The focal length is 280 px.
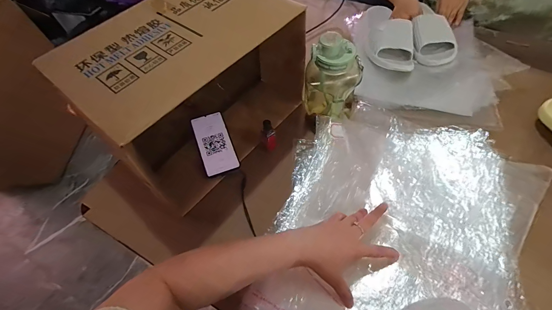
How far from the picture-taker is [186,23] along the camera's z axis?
49.7 cm

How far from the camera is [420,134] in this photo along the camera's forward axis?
1.823 feet

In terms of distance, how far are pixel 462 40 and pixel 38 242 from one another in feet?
6.231

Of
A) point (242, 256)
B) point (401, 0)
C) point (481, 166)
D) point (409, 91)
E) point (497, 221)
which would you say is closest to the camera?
point (242, 256)

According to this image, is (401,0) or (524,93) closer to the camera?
(524,93)

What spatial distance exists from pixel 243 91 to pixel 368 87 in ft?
1.017

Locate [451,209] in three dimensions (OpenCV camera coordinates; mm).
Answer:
(299, 93, 470)

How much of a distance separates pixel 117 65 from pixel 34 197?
1.755 metres

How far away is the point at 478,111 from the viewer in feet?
2.015

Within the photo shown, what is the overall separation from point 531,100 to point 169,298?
87.5 centimetres

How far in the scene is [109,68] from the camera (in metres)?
0.434

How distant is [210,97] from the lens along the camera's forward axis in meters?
0.613

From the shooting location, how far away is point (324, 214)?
49.6 centimetres

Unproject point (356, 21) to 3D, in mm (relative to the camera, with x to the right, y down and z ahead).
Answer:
(247, -409, 843)

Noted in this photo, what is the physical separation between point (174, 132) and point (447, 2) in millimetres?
849

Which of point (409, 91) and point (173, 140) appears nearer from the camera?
point (173, 140)

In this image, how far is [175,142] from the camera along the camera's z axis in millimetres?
598

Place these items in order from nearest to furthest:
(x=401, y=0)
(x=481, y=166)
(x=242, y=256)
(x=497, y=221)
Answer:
1. (x=242, y=256)
2. (x=497, y=221)
3. (x=481, y=166)
4. (x=401, y=0)

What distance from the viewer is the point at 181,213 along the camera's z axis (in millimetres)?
555

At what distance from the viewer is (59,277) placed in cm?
116.2

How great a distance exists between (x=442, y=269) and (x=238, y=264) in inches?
12.32

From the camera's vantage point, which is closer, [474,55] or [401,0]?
[474,55]

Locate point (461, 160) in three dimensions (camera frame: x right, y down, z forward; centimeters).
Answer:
(34.0, 0.9, 50.7)
